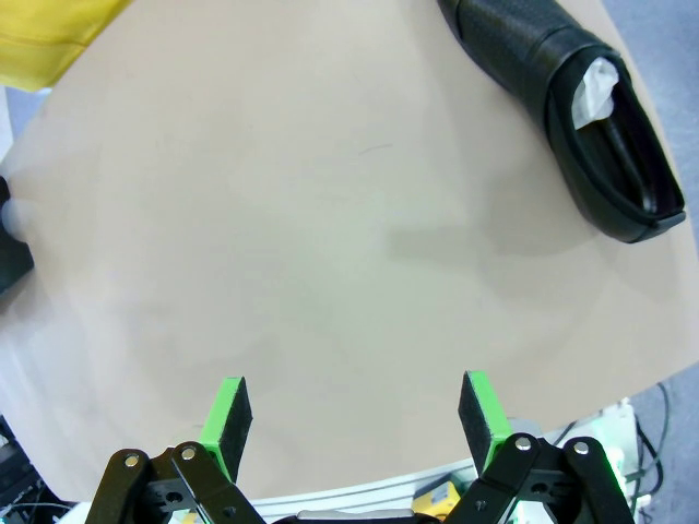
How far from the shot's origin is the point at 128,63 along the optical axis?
34.1 cm

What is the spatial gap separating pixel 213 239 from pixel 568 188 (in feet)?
1.038

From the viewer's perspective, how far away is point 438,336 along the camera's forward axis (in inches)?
13.08

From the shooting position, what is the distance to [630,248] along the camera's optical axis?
27.5cm

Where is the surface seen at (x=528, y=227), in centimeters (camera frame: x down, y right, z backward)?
(-3.4, 14.3, -29.4)

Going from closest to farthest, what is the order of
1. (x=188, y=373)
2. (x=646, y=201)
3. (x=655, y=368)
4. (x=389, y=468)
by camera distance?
(x=646, y=201) < (x=655, y=368) < (x=389, y=468) < (x=188, y=373)

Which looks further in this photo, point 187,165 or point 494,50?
point 187,165

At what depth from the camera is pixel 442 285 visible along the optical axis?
32.1cm

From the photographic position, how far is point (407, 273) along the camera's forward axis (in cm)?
32.6

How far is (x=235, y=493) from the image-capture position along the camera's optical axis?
7.6cm

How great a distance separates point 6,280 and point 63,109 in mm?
241

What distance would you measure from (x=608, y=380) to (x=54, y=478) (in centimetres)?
100.0

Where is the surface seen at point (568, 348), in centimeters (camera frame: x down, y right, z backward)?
(6.9, 19.2, -30.7)

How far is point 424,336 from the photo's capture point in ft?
1.100

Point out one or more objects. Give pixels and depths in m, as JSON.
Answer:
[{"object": "white paper", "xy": [595, 86], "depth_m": 0.191}]

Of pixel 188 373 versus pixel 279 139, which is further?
pixel 188 373

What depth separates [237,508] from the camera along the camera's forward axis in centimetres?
7.2

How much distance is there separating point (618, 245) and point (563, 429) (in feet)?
0.949
